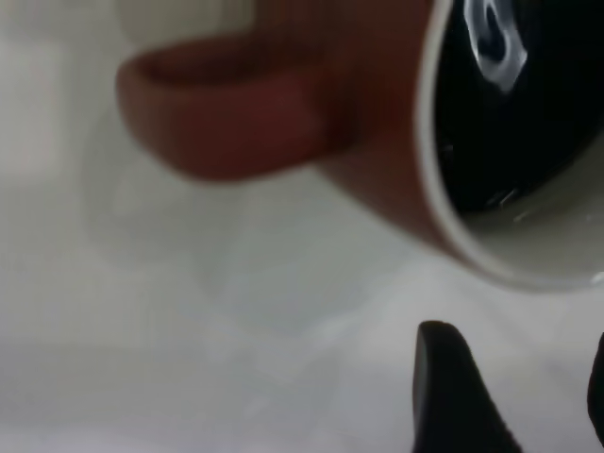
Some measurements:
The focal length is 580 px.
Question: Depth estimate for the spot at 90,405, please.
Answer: 0.206 metres.

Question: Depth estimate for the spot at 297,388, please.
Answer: 0.234 metres.

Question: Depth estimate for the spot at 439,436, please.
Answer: 0.079 metres.

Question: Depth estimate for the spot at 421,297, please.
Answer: 0.237 metres.

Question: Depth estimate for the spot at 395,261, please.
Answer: 0.225 metres.

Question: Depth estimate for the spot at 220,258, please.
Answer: 0.200 metres.

